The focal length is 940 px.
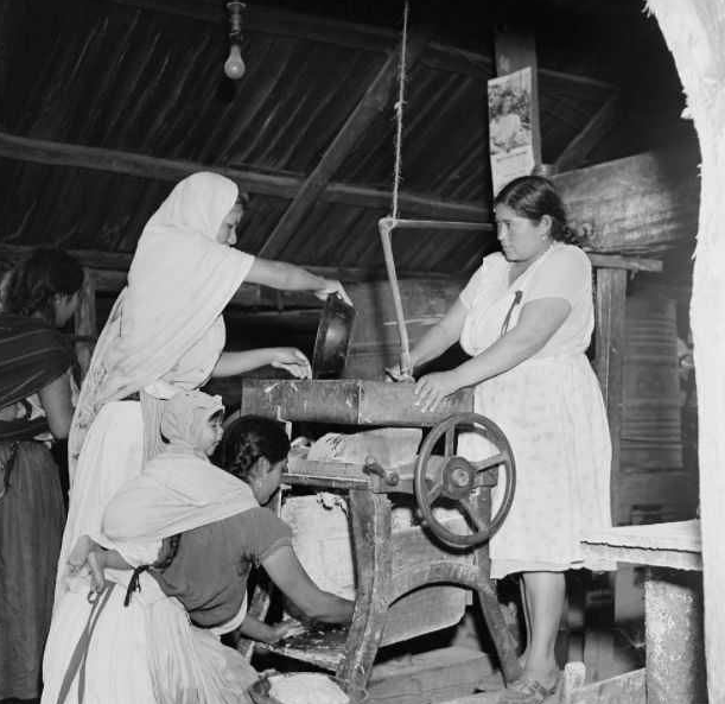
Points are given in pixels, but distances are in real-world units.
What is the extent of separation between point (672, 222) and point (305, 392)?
2.02 meters

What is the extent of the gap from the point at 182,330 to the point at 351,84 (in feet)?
9.94

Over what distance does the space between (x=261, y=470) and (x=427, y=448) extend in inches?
29.9

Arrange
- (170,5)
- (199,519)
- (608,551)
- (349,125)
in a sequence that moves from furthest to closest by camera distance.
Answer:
(349,125), (170,5), (199,519), (608,551)

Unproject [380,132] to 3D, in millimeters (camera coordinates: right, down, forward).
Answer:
(123, -1522, 6515)

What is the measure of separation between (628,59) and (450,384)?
4003mm

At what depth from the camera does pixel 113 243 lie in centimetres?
655

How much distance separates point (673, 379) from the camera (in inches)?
262

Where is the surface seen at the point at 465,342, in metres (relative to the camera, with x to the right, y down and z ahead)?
(0.44, -0.04, 4.01)

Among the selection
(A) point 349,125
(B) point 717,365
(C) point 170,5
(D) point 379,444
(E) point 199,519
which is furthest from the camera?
(A) point 349,125

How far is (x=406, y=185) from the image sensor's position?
7.10 m

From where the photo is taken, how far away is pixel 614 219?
4687mm

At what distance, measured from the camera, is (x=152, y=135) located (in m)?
5.94

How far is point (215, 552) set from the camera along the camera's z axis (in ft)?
11.0

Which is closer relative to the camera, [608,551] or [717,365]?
[717,365]

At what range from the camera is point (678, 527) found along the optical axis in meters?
2.68

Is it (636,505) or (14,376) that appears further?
(636,505)

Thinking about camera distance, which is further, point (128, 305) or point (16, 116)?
point (16, 116)

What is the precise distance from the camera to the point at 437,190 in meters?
7.29

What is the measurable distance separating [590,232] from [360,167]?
2438 millimetres

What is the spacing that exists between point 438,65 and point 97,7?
2220mm

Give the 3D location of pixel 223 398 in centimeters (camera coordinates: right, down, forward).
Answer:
(-104, 35, 701)

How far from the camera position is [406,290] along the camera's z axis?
7.07 m
